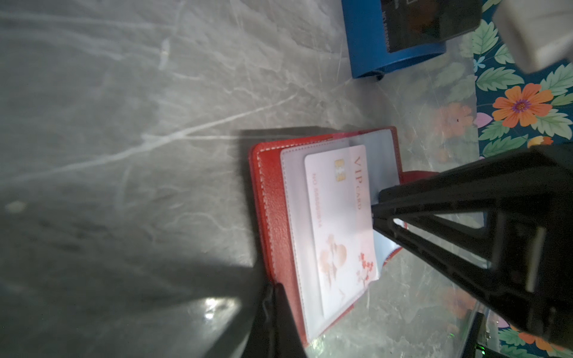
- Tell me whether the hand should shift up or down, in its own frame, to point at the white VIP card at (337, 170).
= up
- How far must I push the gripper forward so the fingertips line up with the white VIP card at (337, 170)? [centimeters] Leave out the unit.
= 4.3
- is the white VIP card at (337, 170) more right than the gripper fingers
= yes
